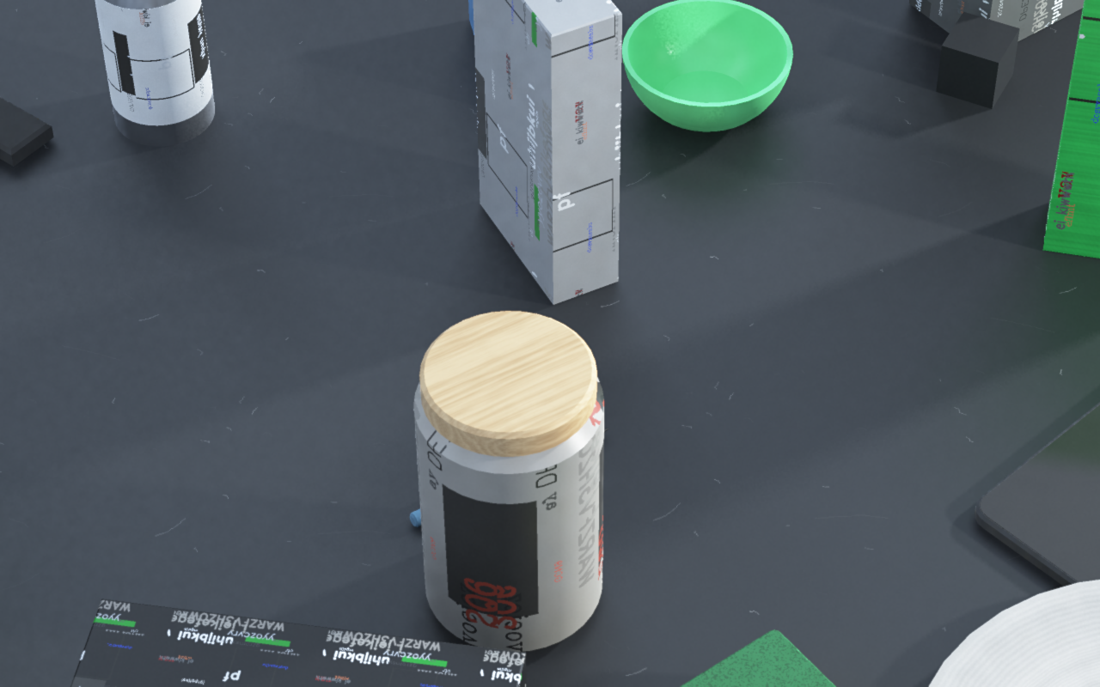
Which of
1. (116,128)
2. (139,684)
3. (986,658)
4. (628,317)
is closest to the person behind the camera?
(139,684)

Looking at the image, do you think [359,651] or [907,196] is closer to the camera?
[359,651]

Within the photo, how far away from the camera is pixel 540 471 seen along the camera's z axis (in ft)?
3.67

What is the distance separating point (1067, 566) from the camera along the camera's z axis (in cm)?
123.0

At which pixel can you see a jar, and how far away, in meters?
(510, 480), 1.118 meters

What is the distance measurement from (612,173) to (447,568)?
0.796 ft

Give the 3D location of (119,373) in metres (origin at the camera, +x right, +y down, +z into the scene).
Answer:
(-0.213, 0.015, 1.332)

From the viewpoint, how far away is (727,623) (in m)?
1.22

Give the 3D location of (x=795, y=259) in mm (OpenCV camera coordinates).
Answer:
(127, -43, 1385)

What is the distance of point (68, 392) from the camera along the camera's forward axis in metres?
1.32

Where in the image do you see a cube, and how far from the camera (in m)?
(977, 60), 1.449 m

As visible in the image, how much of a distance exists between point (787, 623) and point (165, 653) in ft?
0.94

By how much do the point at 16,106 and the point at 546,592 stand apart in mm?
467

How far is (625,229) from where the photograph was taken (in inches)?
55.19

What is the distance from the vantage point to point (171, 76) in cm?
141.8

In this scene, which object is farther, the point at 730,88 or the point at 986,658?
the point at 730,88

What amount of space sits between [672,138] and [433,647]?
0.43 m

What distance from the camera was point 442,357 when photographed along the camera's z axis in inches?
44.66

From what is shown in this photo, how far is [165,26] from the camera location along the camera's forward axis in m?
1.39
